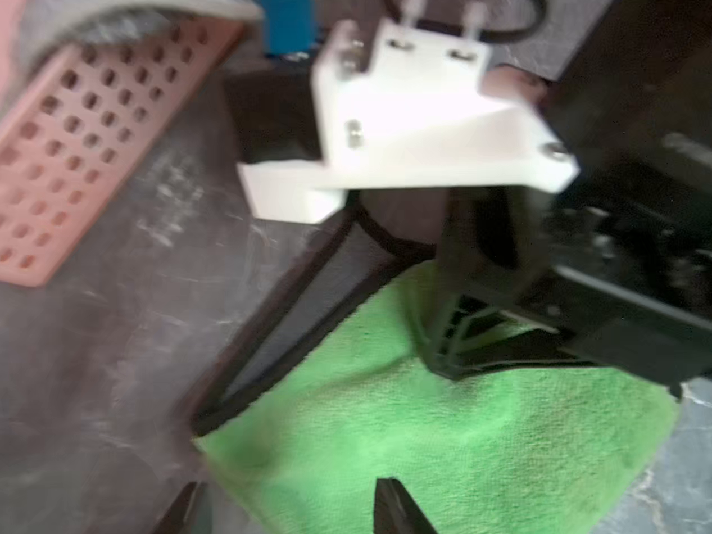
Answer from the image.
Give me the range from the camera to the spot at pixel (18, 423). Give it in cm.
roughly 19.0 cm
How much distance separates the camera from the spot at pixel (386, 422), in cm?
roughly 17.0 cm
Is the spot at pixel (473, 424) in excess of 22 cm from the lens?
no
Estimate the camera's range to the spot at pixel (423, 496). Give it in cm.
roughly 16.6 cm
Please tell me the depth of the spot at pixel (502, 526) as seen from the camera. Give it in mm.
roughly 163 mm
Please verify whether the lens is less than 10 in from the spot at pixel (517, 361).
yes
